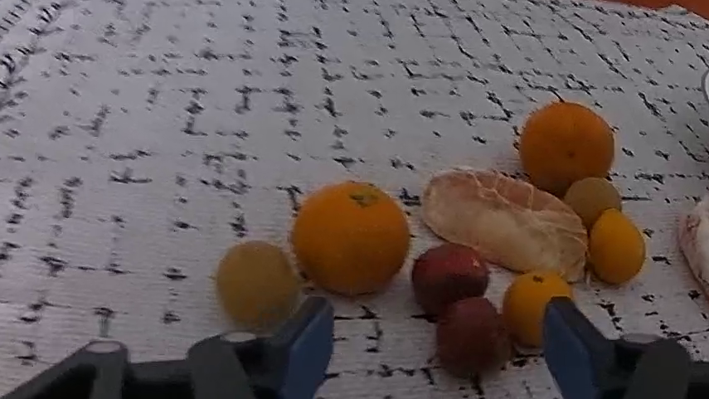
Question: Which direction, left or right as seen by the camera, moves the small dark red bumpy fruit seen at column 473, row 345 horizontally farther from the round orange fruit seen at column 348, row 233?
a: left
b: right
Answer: b

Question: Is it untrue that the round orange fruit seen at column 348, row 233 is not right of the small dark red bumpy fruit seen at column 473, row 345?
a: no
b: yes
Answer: a

